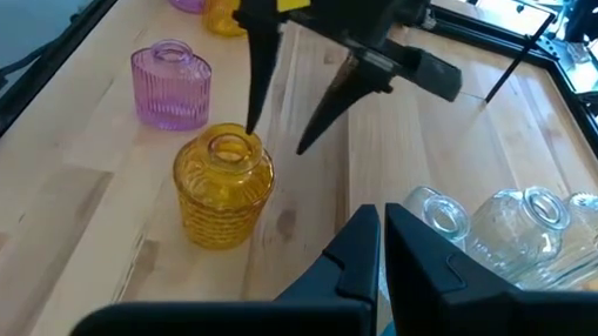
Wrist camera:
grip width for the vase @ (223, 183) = 68 millimeters
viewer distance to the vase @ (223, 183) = 262 millimeters
